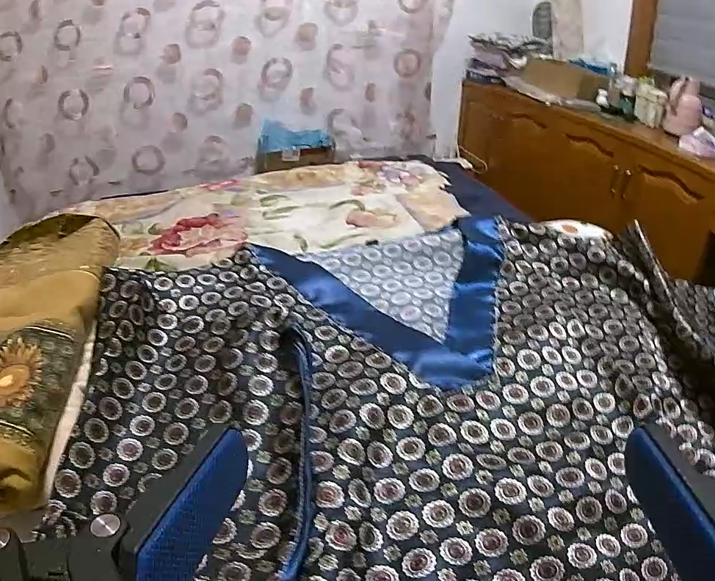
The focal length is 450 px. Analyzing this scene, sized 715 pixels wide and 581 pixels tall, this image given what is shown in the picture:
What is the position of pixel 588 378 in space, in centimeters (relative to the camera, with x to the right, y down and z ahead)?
(15.6, 6.0, 27.6)

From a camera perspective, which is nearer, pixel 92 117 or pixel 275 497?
pixel 275 497

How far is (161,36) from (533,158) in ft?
5.637

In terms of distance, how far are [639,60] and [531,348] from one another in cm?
192.5

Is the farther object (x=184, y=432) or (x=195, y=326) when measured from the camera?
(x=195, y=326)

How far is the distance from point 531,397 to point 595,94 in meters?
1.780

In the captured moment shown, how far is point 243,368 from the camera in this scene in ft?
0.933

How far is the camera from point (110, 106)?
66.52 inches

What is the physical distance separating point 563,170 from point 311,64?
47.70 inches

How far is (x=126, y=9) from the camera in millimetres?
1494

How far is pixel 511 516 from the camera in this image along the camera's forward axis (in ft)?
0.648

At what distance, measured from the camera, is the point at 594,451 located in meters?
0.227

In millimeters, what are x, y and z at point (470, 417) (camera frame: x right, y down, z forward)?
(66, 76, 257)

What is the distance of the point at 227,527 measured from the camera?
0.202 metres

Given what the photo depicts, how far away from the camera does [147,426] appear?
0.823ft

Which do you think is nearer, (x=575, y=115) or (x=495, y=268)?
(x=495, y=268)

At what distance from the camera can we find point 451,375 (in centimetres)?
28.6

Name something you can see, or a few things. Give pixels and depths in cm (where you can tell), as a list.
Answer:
- floral bedspread (299,216): 119.4 cm
- shiny blue V-neck band (456,368)
